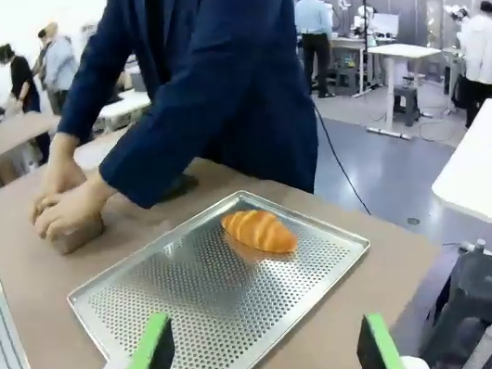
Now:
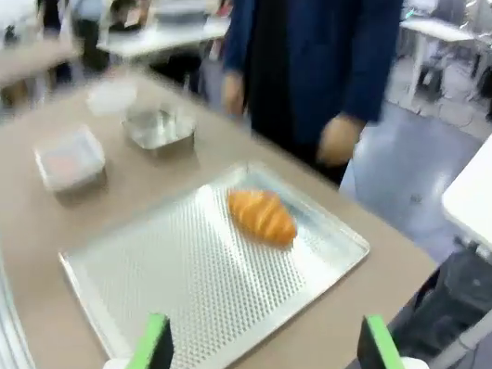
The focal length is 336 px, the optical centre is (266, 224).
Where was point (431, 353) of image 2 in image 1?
[459, 360]
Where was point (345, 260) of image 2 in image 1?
[348, 257]
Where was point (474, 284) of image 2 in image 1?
[488, 280]
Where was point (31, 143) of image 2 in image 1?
[28, 205]
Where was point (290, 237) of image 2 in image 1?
[289, 246]
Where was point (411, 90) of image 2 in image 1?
[389, 116]
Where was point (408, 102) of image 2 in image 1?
[389, 128]
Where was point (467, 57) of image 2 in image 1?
[437, 73]
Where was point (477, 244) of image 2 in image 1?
[483, 245]
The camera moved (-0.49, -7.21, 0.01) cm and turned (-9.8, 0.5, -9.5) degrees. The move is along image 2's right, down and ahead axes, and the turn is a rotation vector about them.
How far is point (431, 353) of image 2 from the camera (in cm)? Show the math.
Match in image 1: (459, 360)
Lens distortion: too large to triangulate
Estimated depth ≈ 128.1 cm
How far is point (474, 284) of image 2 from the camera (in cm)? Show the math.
Match in image 1: (488, 280)
Lens distortion: too large to triangulate
Estimated depth ≈ 105.3 cm
